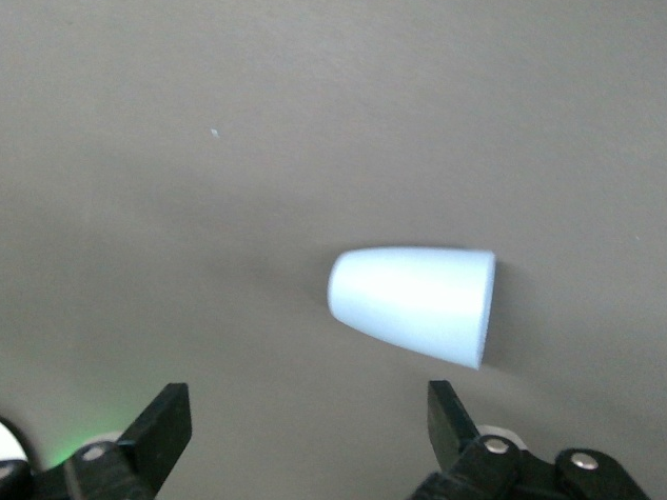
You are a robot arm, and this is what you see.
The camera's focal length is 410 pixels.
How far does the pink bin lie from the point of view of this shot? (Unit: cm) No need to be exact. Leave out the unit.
not in view
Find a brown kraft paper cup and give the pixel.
no brown kraft paper cup in view
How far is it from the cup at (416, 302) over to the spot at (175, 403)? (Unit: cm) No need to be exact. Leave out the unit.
18
